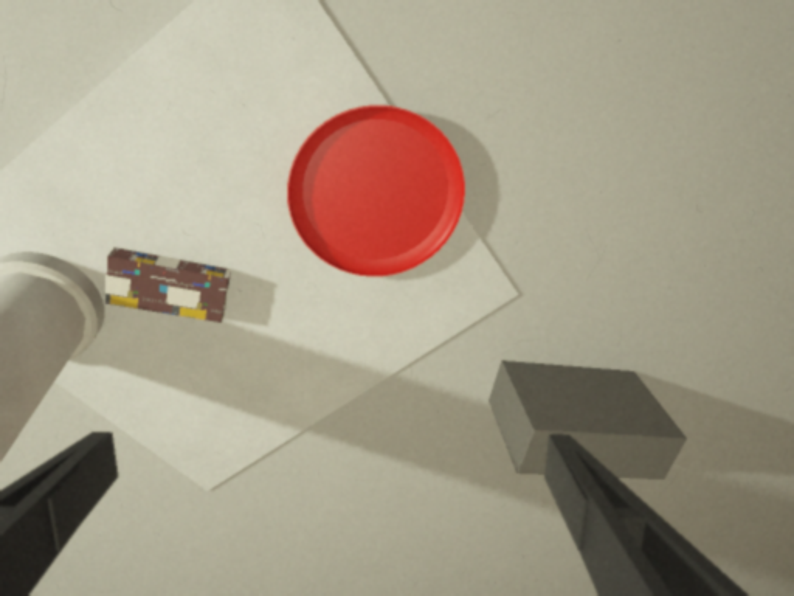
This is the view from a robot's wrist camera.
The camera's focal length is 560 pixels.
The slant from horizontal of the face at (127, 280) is 0 degrees.
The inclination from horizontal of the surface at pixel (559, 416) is 90 degrees.
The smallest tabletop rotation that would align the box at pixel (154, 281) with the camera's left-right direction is 16 degrees.
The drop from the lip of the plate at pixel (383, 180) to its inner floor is 0.3 in.
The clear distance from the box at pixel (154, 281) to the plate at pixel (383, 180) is 2.5 in.
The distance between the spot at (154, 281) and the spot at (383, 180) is 7.4 in.
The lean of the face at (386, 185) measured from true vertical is 90 degrees.
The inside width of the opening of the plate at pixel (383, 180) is 5.1 in.
